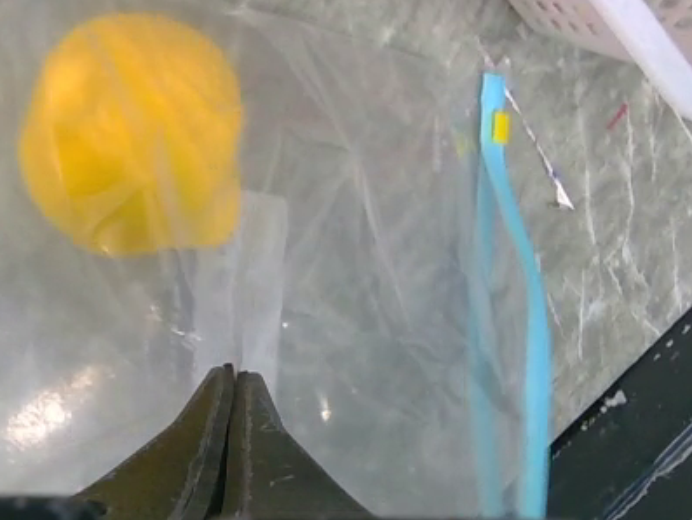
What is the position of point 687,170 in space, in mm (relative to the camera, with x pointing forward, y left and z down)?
(402, -187, -49)

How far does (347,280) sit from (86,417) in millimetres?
135

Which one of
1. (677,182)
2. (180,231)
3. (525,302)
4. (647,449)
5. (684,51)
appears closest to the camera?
(180,231)

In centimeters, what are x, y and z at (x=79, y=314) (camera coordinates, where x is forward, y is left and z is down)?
(27.7, 11.2, 2.3)

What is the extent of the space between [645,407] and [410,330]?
0.570ft

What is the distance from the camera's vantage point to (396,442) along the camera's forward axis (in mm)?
356

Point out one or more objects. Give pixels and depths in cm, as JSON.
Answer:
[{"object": "zip-top bag", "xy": [356, 250], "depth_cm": 32.6}, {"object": "yellow fruit", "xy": [129, 136], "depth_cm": 22.9}]

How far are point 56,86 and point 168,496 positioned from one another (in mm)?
179

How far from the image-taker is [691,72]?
0.820 ft

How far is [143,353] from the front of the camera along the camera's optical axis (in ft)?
0.95

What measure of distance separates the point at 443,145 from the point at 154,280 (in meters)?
0.15

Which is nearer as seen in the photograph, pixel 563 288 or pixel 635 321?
pixel 563 288

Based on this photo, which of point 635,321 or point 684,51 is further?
point 635,321

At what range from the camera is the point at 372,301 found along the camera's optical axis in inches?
13.18

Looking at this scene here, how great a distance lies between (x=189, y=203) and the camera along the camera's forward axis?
0.823ft

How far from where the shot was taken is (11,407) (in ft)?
0.89

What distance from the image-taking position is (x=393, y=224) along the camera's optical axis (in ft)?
1.09

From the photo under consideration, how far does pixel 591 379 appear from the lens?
40.3 centimetres
